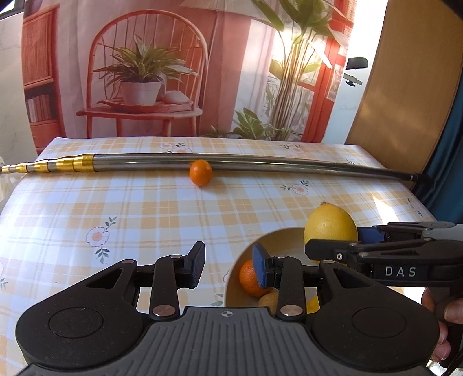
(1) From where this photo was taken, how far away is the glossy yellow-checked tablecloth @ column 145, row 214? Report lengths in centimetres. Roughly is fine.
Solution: Close to 27 cm.
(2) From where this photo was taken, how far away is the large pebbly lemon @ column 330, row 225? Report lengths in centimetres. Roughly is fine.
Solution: Close to 18 cm.
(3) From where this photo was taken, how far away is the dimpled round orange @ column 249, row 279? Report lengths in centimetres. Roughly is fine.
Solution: Close to 19 cm.
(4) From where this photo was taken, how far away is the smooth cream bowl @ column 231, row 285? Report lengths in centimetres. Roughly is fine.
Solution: Close to 19 cm.
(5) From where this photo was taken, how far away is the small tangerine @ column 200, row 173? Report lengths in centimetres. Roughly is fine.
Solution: Close to 31 cm.
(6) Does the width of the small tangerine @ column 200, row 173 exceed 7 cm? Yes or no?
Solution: No.
